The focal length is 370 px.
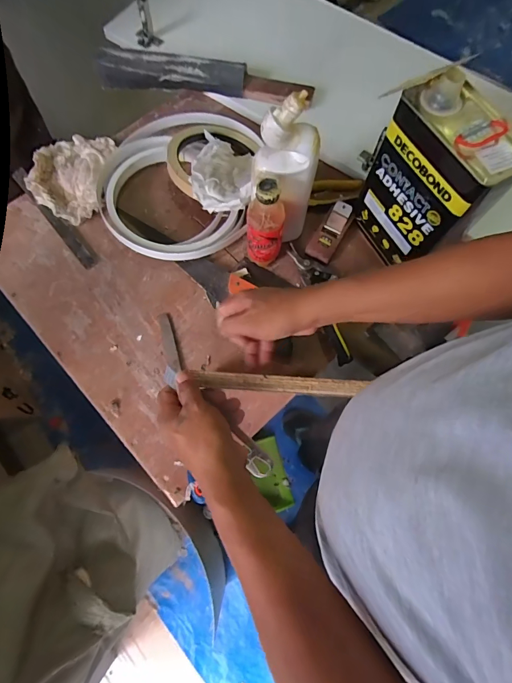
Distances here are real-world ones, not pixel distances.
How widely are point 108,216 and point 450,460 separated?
0.62 meters

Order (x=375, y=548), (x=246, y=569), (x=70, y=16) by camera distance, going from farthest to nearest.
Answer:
(x=70, y=16) → (x=246, y=569) → (x=375, y=548)

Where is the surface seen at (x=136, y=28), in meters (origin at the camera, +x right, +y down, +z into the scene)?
(-0.253, -0.661, 0.784)

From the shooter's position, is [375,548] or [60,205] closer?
[375,548]

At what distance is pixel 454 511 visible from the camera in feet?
0.70

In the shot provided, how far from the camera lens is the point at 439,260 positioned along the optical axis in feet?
1.19

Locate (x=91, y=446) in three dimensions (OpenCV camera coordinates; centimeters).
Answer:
(-58.6, 37.3, 132.7)

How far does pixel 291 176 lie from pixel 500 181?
0.25 meters

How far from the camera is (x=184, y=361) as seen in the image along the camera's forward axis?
59.6 centimetres

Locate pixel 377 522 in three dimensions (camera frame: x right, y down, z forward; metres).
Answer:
(0.085, 0.126, 0.261)

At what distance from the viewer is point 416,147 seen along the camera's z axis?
47.1 cm

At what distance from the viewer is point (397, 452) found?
10.25 inches

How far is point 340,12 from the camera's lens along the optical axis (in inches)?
31.65

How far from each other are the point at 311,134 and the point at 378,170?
0.14m

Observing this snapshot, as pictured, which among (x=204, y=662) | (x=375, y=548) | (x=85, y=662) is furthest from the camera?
(x=204, y=662)

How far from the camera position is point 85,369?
1.938 feet

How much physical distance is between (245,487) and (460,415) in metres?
0.21

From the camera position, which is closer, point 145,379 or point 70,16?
point 145,379

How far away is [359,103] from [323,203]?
221mm

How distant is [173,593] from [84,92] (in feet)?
6.03

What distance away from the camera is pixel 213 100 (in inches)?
29.94

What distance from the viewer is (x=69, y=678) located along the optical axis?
27.48 inches

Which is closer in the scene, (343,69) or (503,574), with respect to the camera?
(503,574)
